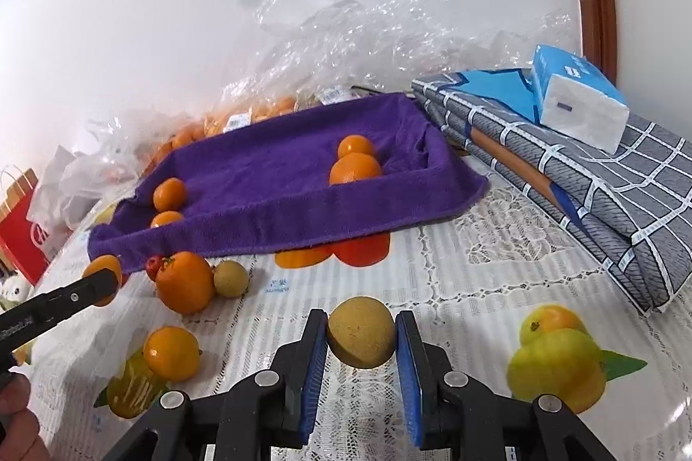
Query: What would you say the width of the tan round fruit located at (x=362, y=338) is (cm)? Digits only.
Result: 2.4
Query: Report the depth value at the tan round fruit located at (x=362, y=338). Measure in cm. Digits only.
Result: 10.4
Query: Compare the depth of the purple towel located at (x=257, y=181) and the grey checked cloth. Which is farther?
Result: purple towel
